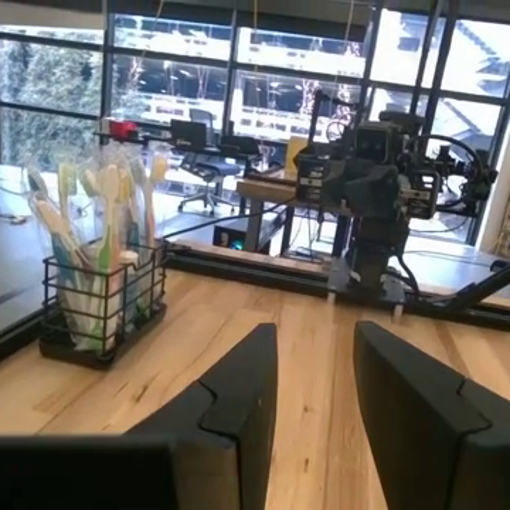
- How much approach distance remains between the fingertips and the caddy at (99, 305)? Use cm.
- Estimated 30.6 cm.
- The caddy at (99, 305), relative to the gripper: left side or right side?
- The answer is left.
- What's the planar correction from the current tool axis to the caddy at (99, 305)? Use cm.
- Move the gripper 18.5 cm left and 13.9 cm down.
